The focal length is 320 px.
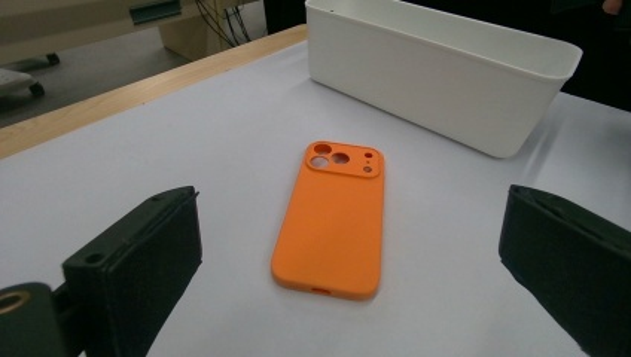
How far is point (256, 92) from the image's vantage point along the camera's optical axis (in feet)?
1.318

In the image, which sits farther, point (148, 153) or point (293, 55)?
point (293, 55)

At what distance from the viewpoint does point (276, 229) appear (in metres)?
0.253

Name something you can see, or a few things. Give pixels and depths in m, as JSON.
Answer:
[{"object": "case", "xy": [332, 222], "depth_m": 0.246}]

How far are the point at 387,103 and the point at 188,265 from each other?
323mm

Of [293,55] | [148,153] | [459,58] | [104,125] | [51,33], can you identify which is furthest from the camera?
[51,33]

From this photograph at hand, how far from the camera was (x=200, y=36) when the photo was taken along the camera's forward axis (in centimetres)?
164.9

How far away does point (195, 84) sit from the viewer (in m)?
0.413

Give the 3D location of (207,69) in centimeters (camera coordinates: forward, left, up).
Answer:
(48.4, 16.3, 16.5)

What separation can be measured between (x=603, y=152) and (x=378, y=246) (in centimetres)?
29.1

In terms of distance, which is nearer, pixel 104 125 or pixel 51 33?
pixel 104 125

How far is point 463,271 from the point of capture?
0.232 metres

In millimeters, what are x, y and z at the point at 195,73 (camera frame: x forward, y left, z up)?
(474, 177, 155)

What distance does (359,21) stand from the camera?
33.0 centimetres

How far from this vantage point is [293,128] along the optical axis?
1.152 ft

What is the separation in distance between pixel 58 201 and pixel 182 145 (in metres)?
0.112

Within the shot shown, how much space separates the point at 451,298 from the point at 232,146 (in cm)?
23.5

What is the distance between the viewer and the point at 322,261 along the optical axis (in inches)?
8.76
